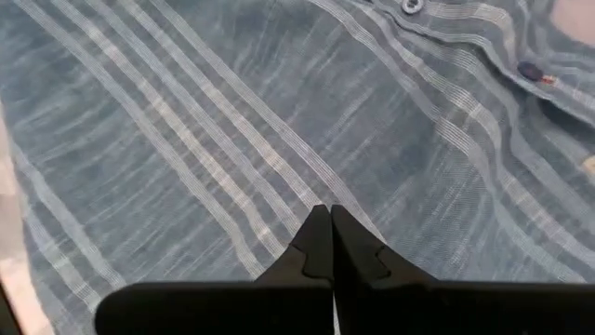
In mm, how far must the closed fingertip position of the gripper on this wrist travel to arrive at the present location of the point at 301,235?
32

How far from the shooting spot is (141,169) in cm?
20.8

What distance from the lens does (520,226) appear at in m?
0.18

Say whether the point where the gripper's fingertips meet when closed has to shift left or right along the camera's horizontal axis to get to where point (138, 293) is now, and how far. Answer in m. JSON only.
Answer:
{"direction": "left", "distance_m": 0.029}

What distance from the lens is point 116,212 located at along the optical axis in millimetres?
203

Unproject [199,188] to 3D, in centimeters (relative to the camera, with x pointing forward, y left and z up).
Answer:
(20.2, 6.7, -1.3)

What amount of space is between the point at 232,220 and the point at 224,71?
10.7 cm

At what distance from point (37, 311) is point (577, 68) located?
0.38m

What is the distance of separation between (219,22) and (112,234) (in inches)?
6.71

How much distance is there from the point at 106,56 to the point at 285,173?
167 mm

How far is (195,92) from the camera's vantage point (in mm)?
216

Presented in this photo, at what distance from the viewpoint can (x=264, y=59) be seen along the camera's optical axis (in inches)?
8.53

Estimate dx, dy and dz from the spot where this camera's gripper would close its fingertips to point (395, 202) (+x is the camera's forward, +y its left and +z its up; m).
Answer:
(0.083, -0.051, -0.003)

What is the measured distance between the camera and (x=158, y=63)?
0.23 meters

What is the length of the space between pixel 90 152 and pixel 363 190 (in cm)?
19.5

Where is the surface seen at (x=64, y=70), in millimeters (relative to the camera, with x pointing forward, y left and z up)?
(228, 180, 75)

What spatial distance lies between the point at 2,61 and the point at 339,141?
260 mm

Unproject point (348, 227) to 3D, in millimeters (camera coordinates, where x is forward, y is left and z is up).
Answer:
(85, -14, -17)

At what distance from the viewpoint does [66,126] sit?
0.22 meters

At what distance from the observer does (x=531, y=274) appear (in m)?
0.18

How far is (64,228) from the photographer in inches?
8.04

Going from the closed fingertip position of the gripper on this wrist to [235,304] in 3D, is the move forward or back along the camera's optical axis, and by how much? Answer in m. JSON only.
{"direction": "back", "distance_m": 0.074}
